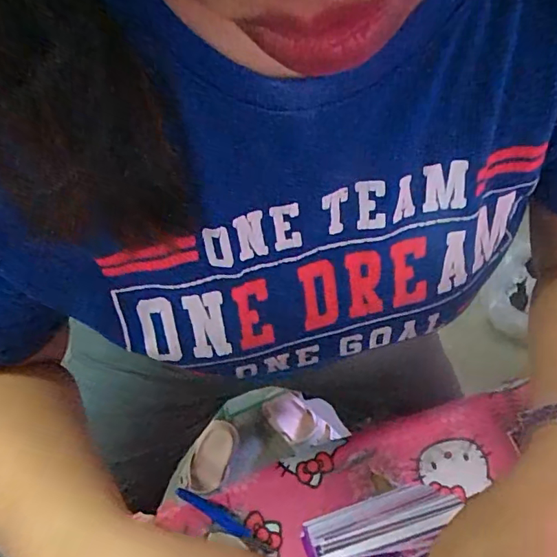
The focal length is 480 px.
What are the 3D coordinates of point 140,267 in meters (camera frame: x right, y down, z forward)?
(-0.075, -0.006, 0.260)

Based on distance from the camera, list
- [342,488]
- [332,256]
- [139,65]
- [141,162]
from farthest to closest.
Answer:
1. [342,488]
2. [332,256]
3. [141,162]
4. [139,65]

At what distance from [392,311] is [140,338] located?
0.534 ft

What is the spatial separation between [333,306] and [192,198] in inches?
4.71

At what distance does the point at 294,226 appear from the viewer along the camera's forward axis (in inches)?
10.64

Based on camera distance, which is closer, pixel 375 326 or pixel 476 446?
pixel 375 326

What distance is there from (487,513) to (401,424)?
1.096ft

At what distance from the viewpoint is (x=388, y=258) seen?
295 millimetres

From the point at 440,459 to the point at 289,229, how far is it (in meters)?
0.407

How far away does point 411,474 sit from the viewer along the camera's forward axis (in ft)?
1.774

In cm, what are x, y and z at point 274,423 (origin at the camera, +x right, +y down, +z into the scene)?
(-0.9, 35.7, 118.3)

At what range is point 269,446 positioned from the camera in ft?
3.980

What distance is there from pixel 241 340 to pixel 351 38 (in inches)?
8.78

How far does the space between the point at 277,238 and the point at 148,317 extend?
9.2 centimetres

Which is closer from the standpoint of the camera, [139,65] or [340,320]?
[139,65]

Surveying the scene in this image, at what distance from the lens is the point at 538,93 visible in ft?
0.770

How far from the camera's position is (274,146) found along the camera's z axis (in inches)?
9.20

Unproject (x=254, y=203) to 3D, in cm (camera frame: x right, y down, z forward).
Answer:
(-1.3, -4.0, 25.4)

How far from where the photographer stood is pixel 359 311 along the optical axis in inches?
12.41

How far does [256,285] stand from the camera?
287 millimetres

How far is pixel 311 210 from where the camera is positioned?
0.872 feet

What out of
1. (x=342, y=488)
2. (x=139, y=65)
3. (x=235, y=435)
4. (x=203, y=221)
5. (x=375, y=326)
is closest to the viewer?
(x=139, y=65)

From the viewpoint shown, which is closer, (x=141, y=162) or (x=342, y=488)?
(x=141, y=162)
